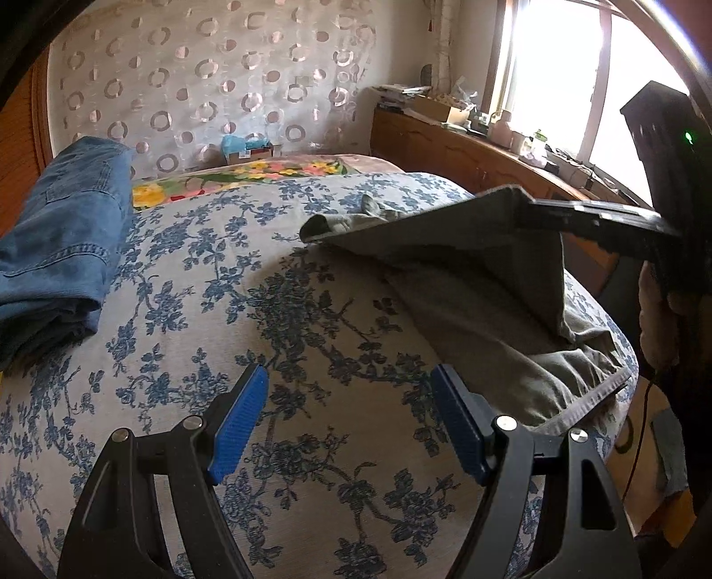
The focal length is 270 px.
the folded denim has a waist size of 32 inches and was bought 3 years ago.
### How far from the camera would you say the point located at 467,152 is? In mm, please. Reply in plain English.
Looks like 1253 mm.

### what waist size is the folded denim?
it has a 32 inch waist.

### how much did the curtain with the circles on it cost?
can't tell from the photo

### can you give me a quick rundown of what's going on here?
it's a bedroom with a bed under a blue and white floral cover, and a gripper is holding up part of a greyish garment on the right. some folded blue denim sits on the left side. behind the bed there's a pale curtain with a circle pattern, and a cluttered wooden unit runs along under a bright window.

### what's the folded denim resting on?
the bed

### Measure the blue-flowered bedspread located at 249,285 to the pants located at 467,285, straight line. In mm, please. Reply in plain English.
Roughly 171 mm in a straight line.

